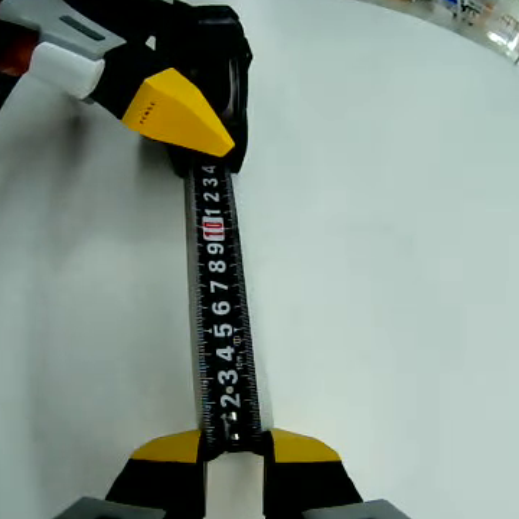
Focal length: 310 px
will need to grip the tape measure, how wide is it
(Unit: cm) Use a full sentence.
The real width of the tape measure is roughly 2.2 cm.
